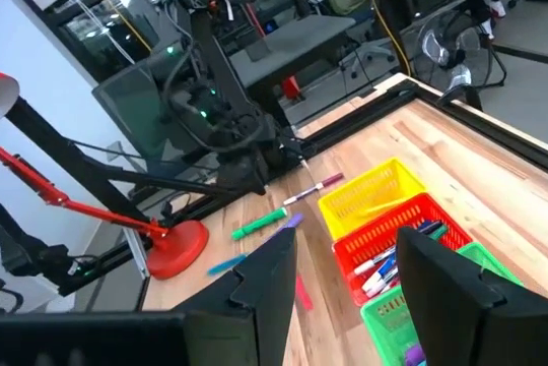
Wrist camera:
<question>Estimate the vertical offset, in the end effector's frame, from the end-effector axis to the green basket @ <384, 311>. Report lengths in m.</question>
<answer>Down 0.209 meters.</answer>
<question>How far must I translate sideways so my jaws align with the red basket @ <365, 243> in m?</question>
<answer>Right 0.057 meters.</answer>
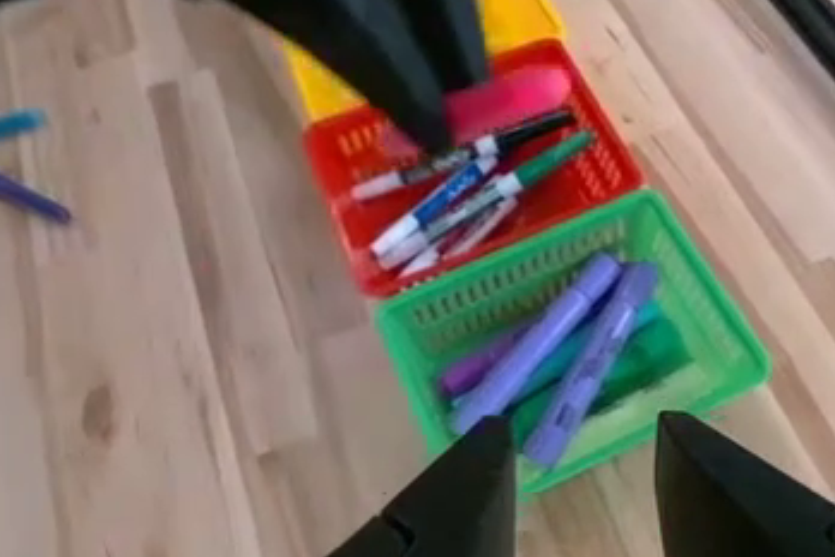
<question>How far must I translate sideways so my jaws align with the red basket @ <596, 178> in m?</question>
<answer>Right 0.032 meters.</answer>
